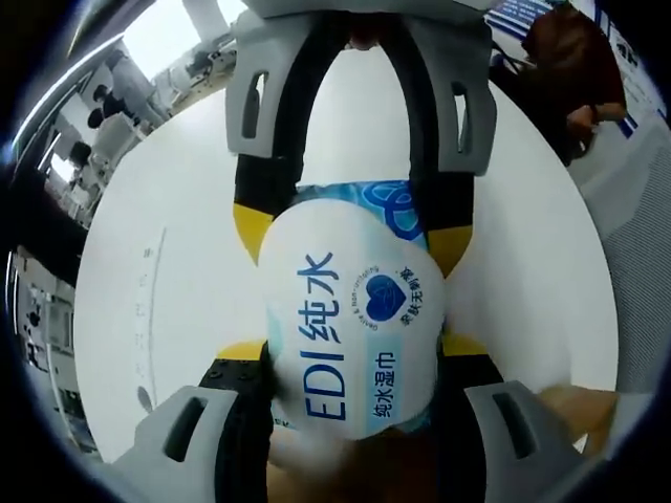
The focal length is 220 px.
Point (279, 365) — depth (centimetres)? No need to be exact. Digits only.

8

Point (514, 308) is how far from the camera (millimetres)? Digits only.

136

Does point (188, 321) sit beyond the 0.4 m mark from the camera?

No.

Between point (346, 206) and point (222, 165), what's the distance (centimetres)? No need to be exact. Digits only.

26

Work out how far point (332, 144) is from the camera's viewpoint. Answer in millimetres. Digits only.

234

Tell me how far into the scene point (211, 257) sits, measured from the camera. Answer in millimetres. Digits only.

200

